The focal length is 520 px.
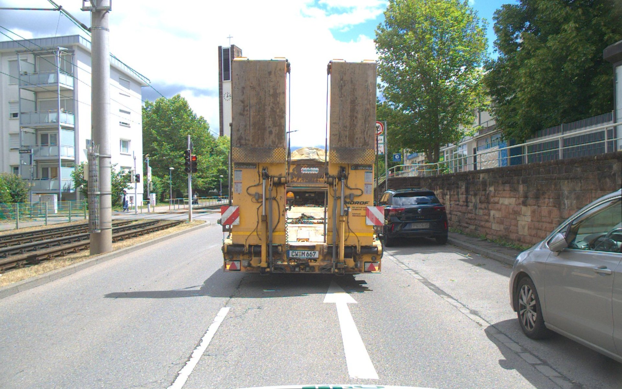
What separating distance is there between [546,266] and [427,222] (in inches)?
355

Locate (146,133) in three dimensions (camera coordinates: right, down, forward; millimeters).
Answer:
(-21109, -6820, 65052)

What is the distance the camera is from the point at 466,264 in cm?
1093

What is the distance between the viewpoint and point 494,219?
13.7 metres

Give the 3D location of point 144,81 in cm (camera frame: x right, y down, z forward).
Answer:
(-1773, -1080, 5413)

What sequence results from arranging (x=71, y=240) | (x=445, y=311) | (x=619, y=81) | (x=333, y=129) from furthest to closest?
(x=71, y=240)
(x=619, y=81)
(x=333, y=129)
(x=445, y=311)

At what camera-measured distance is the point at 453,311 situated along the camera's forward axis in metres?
6.73

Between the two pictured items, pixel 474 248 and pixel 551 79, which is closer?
pixel 474 248

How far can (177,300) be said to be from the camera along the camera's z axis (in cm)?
745

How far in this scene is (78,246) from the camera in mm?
16864

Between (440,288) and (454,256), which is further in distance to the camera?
(454,256)

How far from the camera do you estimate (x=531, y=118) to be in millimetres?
17887

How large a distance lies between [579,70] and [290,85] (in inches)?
533

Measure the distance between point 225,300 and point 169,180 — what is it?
58349mm

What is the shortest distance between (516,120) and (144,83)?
44.8 metres

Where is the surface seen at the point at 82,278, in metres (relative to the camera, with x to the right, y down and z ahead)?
(-4.09, 1.45, 9.16)

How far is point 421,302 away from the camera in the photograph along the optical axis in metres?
7.32

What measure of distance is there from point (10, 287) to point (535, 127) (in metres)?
15.7

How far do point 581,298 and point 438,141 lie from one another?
837 inches

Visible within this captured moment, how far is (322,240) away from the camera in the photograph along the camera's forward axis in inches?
338

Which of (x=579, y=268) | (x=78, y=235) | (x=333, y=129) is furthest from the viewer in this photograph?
(x=78, y=235)

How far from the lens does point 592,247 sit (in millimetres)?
4658

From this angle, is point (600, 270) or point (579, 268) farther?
point (579, 268)
